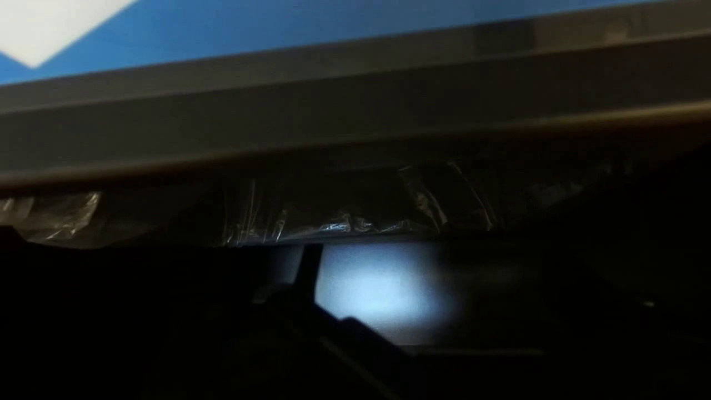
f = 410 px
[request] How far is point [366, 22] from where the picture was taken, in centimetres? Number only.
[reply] 8.2
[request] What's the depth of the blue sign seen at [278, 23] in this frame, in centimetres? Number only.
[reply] 8.5
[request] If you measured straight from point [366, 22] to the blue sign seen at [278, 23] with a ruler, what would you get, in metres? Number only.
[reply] 0.019
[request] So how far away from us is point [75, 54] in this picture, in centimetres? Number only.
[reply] 9.2
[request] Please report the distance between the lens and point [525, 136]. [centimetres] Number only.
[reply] 7.9
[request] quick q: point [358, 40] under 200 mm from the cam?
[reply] Yep.
